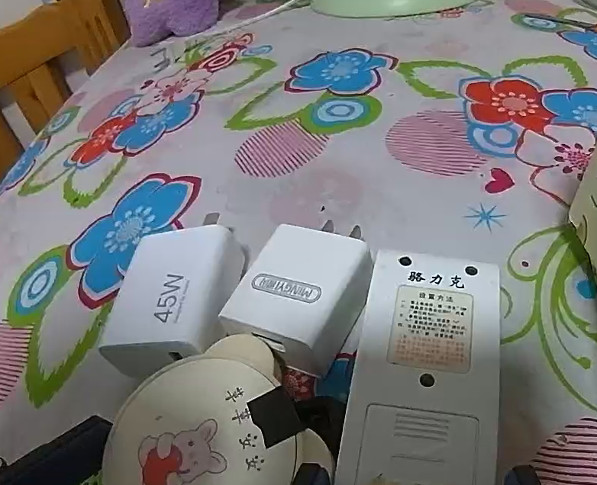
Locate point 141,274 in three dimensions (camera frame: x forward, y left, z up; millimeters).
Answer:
(188, 65, -10)

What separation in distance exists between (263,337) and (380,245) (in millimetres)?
68

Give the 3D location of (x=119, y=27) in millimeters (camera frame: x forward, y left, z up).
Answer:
(583, 264, 311)

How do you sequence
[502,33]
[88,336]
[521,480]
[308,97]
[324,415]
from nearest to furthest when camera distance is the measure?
[521,480]
[324,415]
[88,336]
[308,97]
[502,33]

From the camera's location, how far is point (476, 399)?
0.12m

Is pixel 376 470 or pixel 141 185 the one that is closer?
pixel 376 470

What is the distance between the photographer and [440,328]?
0.14m

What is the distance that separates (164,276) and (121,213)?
0.358ft

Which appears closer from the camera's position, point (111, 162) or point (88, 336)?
point (88, 336)

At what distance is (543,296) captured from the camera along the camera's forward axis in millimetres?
160

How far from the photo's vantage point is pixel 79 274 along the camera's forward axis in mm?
244

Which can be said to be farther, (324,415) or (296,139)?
(296,139)

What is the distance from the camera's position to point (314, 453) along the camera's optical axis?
0.419 feet

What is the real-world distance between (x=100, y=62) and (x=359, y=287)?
0.61 m

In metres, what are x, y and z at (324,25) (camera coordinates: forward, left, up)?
(0.411, -0.013, 0.206)

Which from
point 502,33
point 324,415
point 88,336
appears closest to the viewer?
point 324,415

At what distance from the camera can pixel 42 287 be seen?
25.0cm

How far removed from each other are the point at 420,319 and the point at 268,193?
12.3 cm

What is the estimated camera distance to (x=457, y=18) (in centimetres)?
37.5

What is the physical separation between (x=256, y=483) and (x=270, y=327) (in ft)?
0.17

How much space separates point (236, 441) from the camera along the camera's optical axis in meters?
0.13

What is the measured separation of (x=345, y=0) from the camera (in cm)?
42.1

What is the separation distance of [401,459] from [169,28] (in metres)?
0.54
